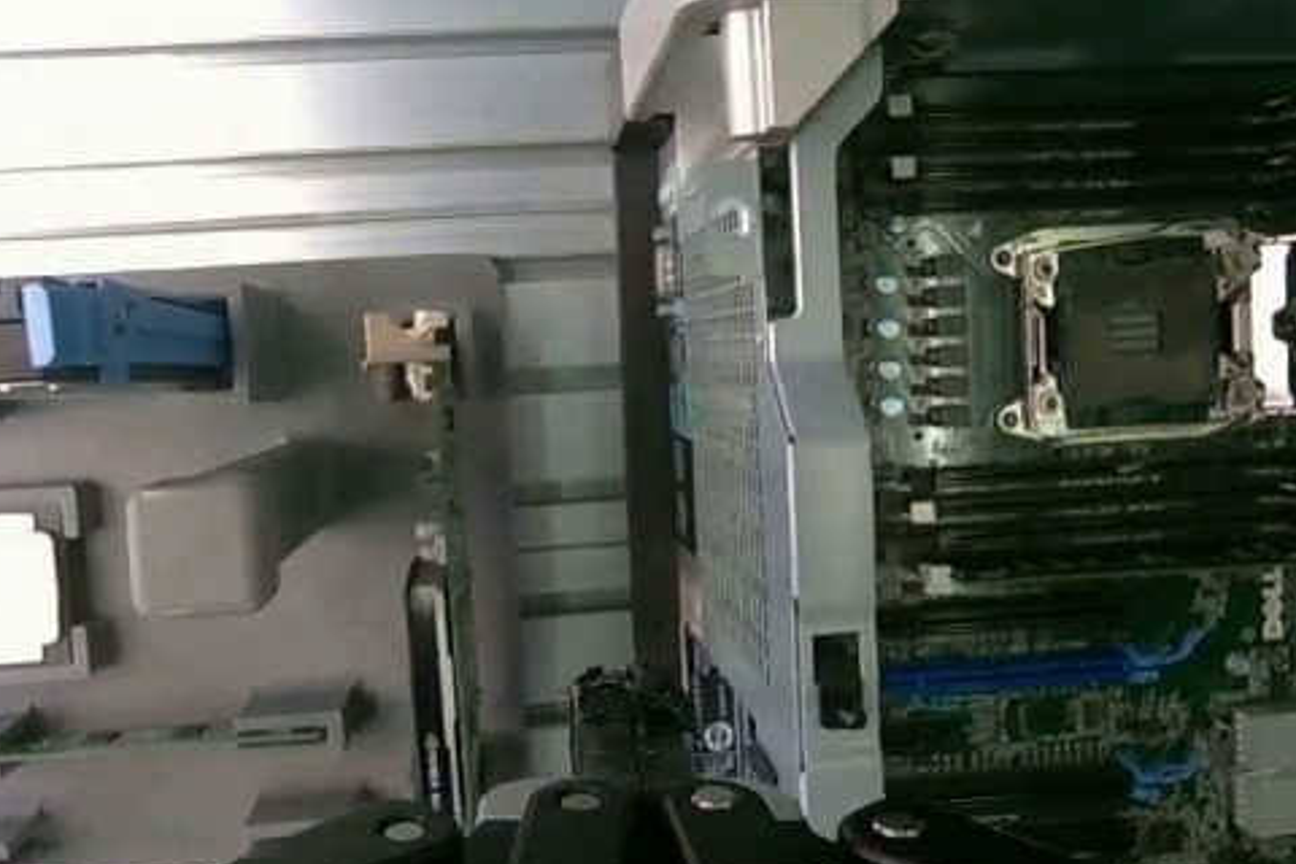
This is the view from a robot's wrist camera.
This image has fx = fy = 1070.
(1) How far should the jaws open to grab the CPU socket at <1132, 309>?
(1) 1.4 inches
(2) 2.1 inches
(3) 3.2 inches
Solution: 3
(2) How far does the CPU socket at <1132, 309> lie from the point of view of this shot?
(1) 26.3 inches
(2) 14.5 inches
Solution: 2
